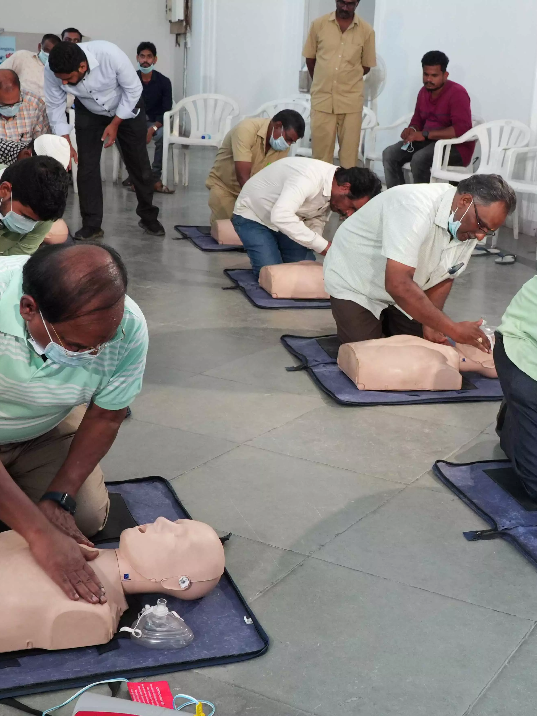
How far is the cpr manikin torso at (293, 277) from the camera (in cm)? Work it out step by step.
Edges: (258, 279), (323, 279)
True span ≈ 36.2 cm
Apparent span = 323 − 258 = 65 px
Focal length ≈ 930 px
Depth = focal length × true span ÷ apparent span = 930 × 36.2 ÷ 65 = 517.9 cm
